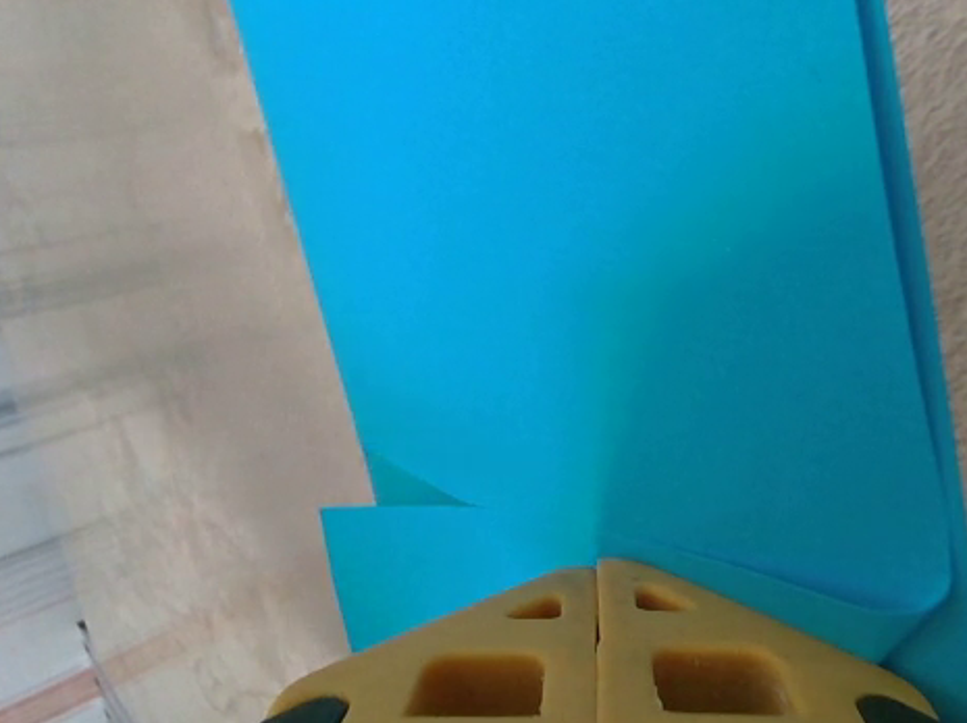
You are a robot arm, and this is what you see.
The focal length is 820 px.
**Question:** In the wrist view, how should the gripper be shifted to sit in line with the paper near [587, 188]? Answer in a sentence.
**Answer:** To center the paper near [587, 188] on the tool axis, the gripper moves 0.1 inches to the left and 1.8 inches up.

**Question:** The paper near [587, 188]: how far in front of the fingers, along the direction the hand points? Answer in a sentence.
**Answer:** Measured along the approach axis, the fingertips are short of the paper near [587, 188] by 0.3 inches.

